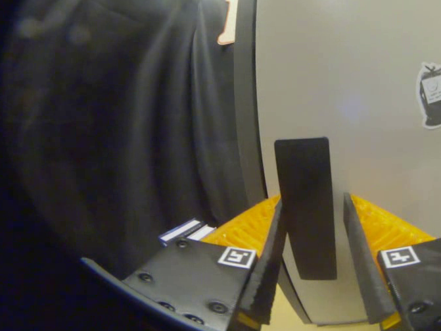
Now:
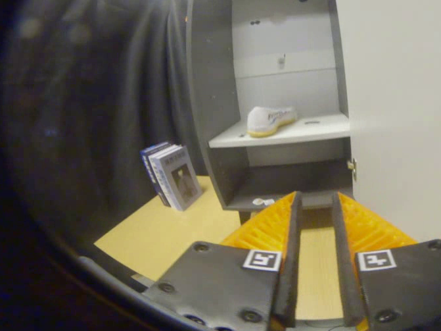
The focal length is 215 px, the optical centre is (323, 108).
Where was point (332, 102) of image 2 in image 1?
hidden
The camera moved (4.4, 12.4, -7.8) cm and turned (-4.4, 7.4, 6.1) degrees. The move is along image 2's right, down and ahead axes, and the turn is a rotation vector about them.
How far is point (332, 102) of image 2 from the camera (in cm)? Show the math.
Match in image 1: hidden, so can't triangulate
Depth by eye ≈ 72.5 cm
